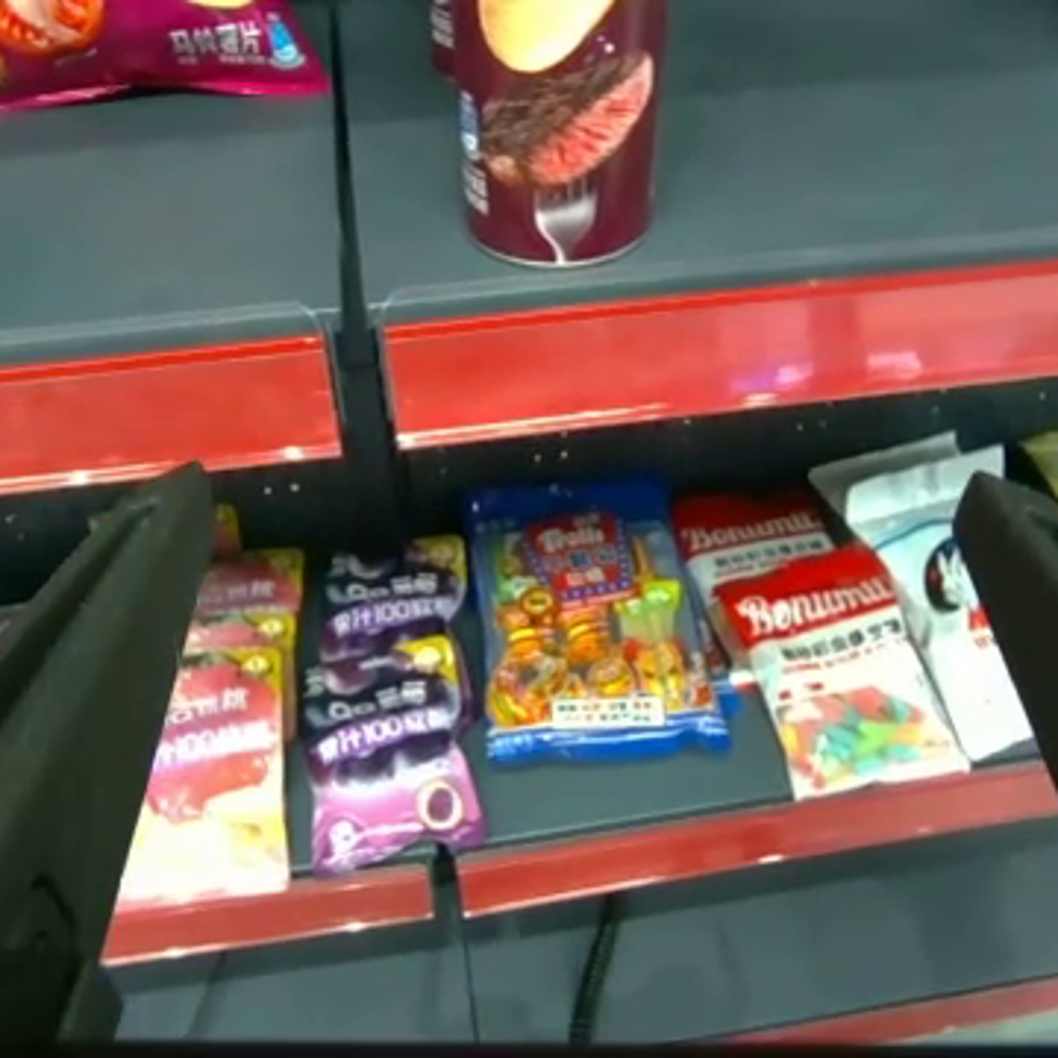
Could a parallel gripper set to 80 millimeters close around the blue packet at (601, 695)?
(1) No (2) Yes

1

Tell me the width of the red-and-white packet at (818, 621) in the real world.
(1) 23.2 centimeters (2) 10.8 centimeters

2

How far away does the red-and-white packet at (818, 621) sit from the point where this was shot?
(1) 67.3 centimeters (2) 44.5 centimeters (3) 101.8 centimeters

1

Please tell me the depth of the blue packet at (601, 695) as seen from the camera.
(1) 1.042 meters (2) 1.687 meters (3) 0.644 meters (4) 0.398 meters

3

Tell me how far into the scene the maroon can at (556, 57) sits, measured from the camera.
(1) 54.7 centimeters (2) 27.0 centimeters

2

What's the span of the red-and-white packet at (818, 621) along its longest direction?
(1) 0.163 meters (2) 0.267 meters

1

